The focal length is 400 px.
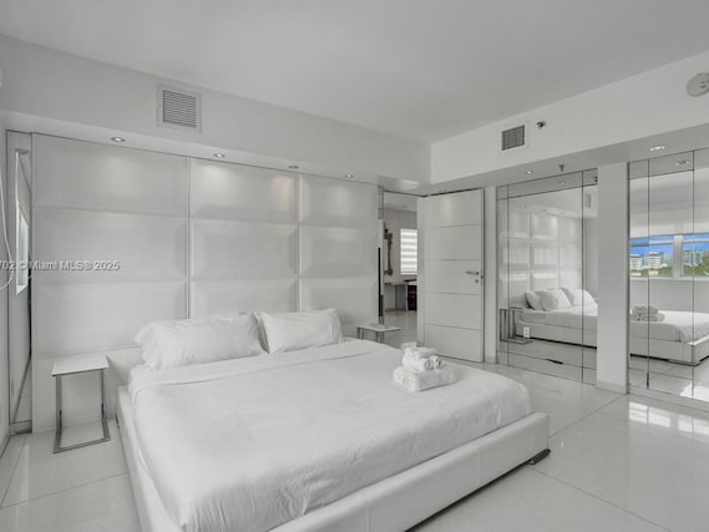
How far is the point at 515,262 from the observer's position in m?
4.93

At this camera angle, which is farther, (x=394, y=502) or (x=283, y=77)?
(x=283, y=77)

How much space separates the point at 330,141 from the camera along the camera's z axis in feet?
13.4

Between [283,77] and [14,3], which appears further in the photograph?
[283,77]

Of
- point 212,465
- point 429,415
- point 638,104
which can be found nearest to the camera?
point 212,465

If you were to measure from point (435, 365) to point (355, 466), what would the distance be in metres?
1.03

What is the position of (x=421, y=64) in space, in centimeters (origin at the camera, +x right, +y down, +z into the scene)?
(51, -153, 304)

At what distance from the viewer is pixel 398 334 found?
6.75 m

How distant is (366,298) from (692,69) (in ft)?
11.4

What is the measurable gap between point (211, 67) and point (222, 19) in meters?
0.64

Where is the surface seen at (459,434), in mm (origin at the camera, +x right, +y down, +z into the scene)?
(562, 904, 2152)

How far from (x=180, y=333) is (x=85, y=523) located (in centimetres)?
136

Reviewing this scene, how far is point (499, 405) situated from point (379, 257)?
2.73 meters

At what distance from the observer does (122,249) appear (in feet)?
10.9

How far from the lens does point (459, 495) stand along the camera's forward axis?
2.07 m

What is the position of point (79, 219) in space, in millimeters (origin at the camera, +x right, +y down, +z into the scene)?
(-2149, -360, 3128)

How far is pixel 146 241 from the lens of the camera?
3.41m

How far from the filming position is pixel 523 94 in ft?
11.6

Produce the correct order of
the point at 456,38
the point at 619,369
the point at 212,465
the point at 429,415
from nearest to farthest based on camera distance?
the point at 212,465, the point at 429,415, the point at 456,38, the point at 619,369

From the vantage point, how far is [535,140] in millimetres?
3886

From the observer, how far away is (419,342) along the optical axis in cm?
578

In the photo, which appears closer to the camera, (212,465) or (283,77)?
(212,465)

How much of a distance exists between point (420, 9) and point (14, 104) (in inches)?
106
